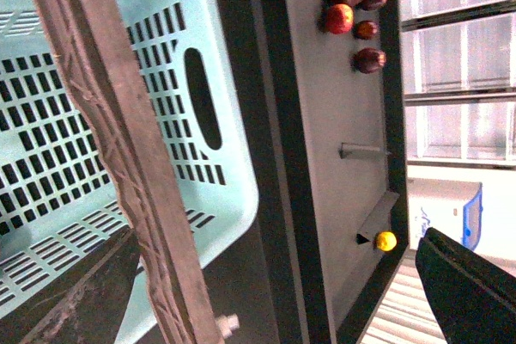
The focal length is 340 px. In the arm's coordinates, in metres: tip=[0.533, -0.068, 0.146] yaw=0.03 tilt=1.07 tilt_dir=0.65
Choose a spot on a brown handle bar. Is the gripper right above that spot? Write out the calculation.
Brown handle bar: pixel (125, 162)
Where the gripper would land: (115, 215)
Gap right in the image ≈ 0.002 m
Gap up in the image ≈ 0.022 m
Image right, in the arm's axes = (cos(yaw), sin(yaw)) = (cos(0.03), sin(0.03)) = (1.000, 0.030)
Image up, in the arm's axes = (-sin(yaw), cos(yaw)) = (-0.030, 1.000)
Move = gap right × image right + gap up × image up = 0.002 × (1.000, 0.030) + 0.022 × (-0.030, 1.000) = (0.001, 0.022) m
New position = tip + move = (0.533, -0.068) + (0.001, 0.022) = (0.534, -0.046) m
Length of the move = √(0.001² + 0.022²) = 0.022 m
Lined up (within 0.02 m)? 0.022 ≥ 0.02, so no
